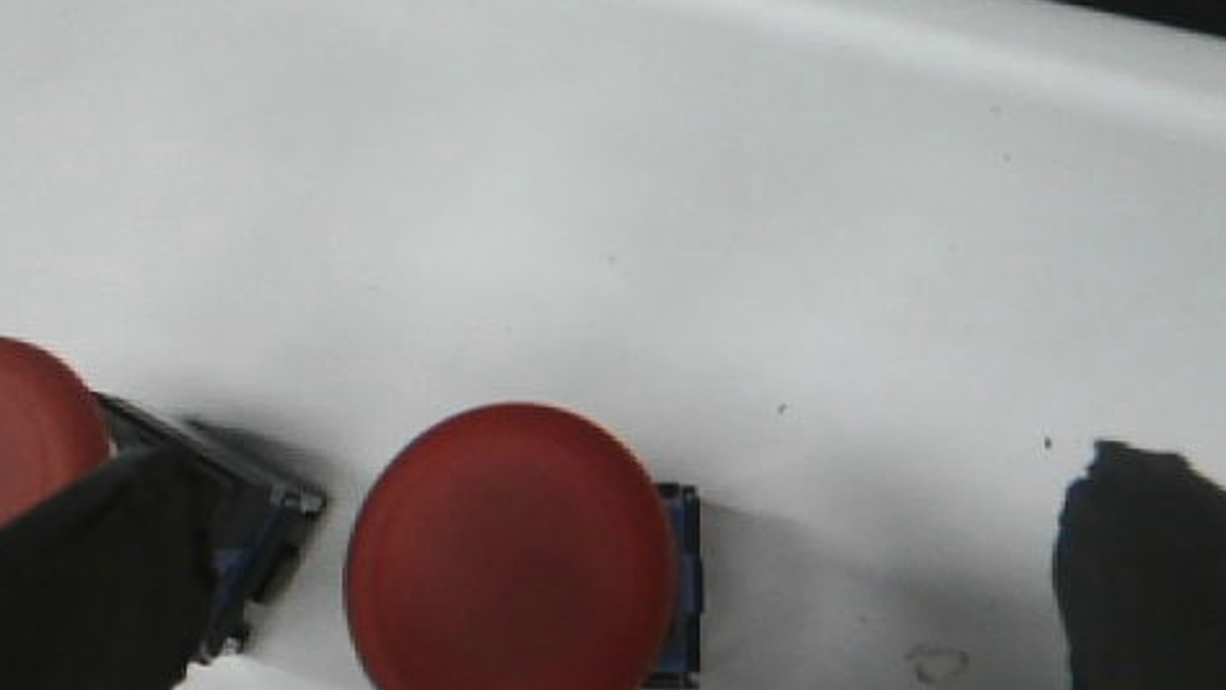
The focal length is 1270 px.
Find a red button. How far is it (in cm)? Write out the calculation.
Position in the image: (514, 556)
Edges: (346, 579), (675, 579)
Span in the image = 675 - 346 = 329 px
Real span: about 3.8 cm
Depth = focal length * real span / span in the image = 1270 * 3.8 / 329 = 14.7 cm
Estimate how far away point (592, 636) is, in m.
0.140
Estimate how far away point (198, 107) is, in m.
0.247
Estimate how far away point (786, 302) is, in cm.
22.4
